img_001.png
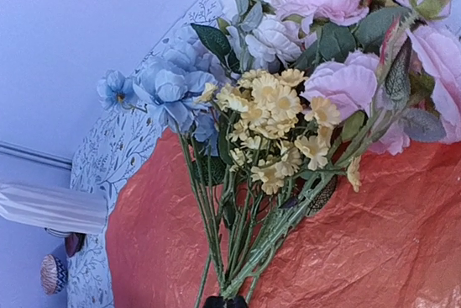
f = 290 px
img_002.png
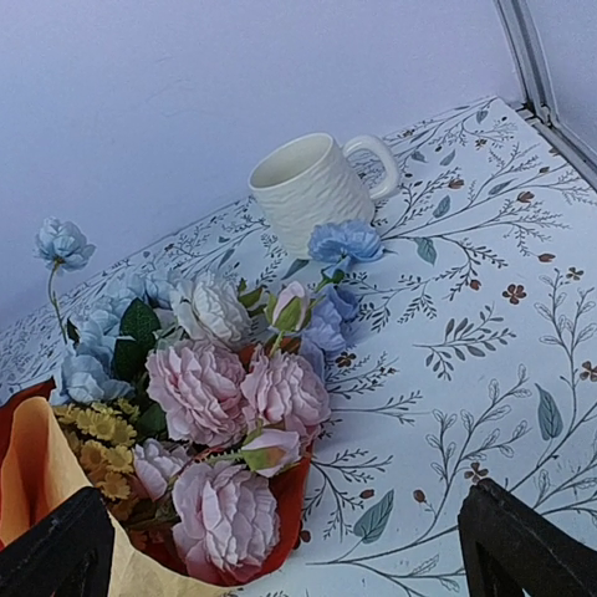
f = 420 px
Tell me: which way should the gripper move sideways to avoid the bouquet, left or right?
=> Right
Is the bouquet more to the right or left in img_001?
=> Right
